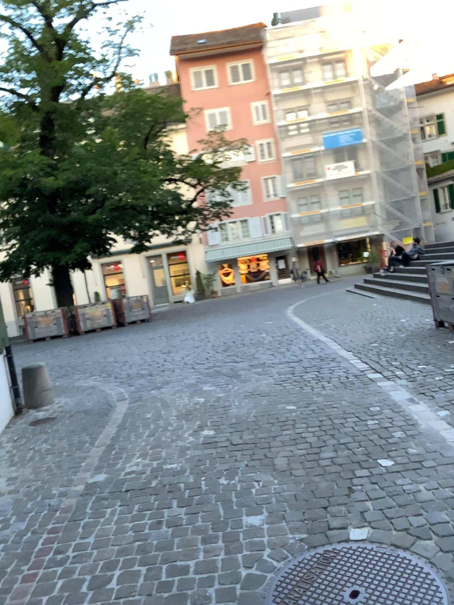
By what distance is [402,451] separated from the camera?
10.7ft

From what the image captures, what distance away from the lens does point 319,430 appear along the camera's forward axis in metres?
3.87

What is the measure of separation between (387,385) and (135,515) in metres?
2.84

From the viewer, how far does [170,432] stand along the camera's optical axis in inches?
165

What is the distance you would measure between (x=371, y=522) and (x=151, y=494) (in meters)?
1.33

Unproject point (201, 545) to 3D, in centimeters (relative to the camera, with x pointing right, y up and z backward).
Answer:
(-12, -122, -247)

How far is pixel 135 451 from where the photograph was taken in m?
3.86

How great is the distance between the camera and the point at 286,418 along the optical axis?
167 inches

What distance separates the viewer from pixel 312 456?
11.1 ft

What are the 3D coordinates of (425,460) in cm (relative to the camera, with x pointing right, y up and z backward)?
(121, -100, -307)

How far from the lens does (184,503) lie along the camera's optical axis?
2.93m

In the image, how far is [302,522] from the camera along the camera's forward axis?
256 centimetres

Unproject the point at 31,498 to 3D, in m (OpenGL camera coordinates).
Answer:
(-1.25, -1.30, -3.25)

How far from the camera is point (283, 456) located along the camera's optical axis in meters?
3.44

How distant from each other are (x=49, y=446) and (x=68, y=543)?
1637mm
